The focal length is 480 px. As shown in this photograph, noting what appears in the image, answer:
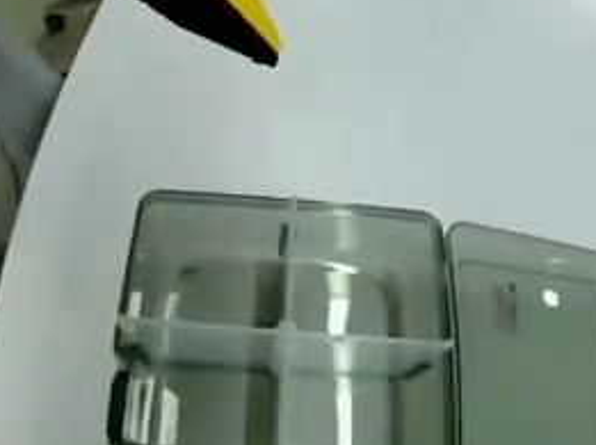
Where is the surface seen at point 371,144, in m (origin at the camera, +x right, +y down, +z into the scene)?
(0.039, -0.043, 0.260)

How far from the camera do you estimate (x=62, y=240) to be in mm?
215

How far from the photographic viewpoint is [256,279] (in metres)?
0.213

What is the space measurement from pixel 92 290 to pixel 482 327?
170mm

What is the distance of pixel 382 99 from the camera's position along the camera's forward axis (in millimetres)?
279

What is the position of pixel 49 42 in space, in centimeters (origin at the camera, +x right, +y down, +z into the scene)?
(-78.4, -62.6, 135.4)

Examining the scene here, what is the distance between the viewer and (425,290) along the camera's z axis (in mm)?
192

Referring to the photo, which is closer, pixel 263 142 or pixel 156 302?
pixel 156 302

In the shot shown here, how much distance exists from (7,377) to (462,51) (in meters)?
0.338

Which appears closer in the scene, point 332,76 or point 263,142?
point 263,142

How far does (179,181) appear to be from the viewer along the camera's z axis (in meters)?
0.237

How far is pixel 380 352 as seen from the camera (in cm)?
16.6

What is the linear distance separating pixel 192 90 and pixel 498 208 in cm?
18.2

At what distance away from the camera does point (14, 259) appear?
20.9 cm

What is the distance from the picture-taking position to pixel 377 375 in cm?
19.5

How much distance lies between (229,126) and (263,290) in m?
0.097

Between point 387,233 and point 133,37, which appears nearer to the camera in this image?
point 387,233
